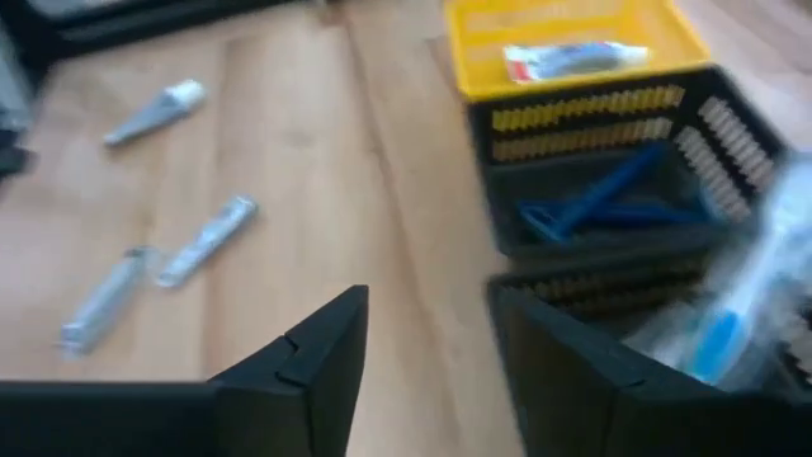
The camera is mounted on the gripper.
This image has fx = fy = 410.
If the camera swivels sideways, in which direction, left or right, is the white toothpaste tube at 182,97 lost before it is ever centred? Right.
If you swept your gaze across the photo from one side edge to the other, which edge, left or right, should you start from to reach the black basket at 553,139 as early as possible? Right.
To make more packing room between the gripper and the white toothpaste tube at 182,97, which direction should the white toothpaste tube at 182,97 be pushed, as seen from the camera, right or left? Left.
